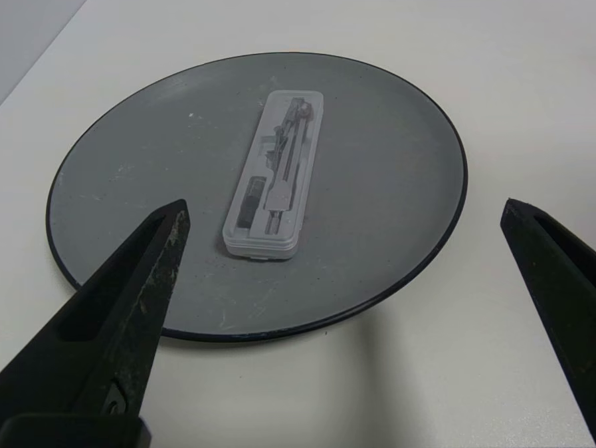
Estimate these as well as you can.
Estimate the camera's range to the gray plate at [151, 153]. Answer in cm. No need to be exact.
~27 cm.
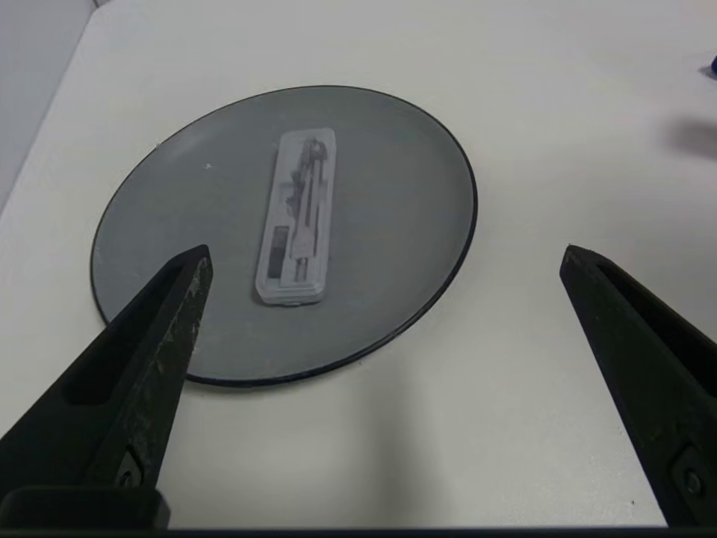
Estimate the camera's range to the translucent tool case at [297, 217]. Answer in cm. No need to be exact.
~29 cm.
